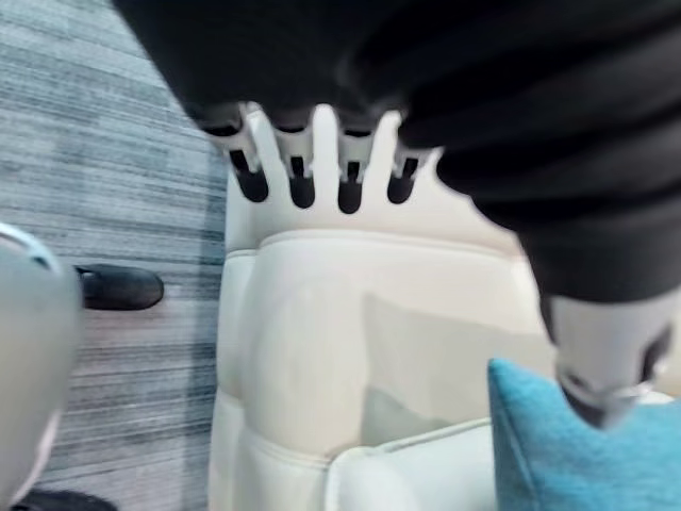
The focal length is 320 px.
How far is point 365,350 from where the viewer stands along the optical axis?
10.42 inches

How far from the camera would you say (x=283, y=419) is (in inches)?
9.90

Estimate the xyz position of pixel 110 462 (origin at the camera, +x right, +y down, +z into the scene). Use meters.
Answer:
(-0.353, 0.291, 0.477)

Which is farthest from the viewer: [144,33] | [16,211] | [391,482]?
[16,211]

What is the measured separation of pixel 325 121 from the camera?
11.82 inches

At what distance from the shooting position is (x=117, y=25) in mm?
528

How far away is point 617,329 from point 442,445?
25.4 centimetres

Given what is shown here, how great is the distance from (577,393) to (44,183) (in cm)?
65.1

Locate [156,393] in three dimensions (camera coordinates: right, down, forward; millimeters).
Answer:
(-303, 201, 513)

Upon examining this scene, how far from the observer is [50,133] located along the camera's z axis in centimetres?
47.5

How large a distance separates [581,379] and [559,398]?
3.50 inches

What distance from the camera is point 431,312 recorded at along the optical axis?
301 mm

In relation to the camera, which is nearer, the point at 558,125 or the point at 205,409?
the point at 558,125

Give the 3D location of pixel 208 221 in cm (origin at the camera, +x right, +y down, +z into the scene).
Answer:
(-24.7, -7.9, 56.9)

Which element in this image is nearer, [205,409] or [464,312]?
[464,312]

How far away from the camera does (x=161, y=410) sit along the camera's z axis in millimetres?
515

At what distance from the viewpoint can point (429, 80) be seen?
6.1 cm

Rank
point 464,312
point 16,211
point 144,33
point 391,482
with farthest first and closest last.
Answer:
point 16,211 → point 464,312 → point 391,482 → point 144,33

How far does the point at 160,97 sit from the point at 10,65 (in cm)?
19.8

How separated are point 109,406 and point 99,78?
1.680 feet

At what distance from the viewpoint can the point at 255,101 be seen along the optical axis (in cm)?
7.1

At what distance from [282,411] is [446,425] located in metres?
0.152
